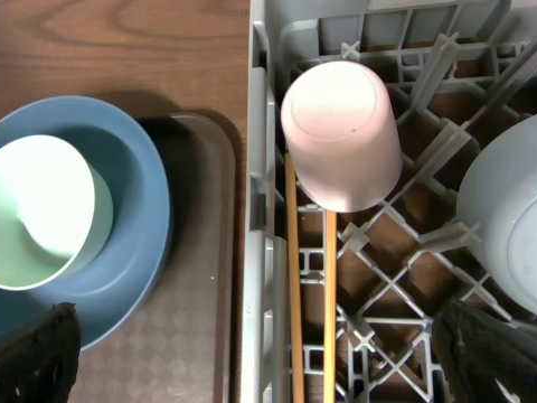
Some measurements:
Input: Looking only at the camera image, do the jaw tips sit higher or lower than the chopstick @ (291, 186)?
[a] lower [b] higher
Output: a
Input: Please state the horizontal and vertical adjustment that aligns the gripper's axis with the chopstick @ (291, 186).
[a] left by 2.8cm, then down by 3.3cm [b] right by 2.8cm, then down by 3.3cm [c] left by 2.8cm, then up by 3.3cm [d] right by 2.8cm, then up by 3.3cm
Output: b
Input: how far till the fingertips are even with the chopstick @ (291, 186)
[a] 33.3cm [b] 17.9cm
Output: b
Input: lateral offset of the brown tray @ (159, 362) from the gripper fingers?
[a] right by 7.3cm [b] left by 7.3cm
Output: b
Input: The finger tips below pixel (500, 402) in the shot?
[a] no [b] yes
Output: a
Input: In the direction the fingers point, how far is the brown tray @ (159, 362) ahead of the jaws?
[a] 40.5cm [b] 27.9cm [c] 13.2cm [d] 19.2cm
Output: c
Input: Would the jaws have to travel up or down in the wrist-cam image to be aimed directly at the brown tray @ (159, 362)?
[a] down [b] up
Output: a
